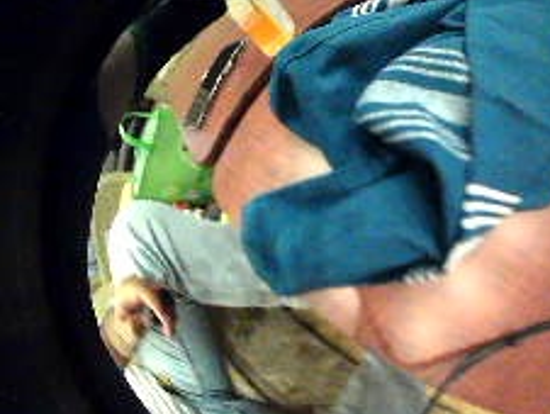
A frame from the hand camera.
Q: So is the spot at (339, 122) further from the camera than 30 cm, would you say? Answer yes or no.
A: no
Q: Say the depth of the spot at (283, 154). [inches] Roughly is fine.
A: 9 in
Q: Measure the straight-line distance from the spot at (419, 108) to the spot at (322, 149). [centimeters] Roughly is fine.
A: 9 cm
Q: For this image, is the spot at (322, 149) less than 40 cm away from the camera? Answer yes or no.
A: yes
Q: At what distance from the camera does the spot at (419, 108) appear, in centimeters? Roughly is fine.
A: 9 cm
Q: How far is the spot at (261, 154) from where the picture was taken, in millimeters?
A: 254 mm
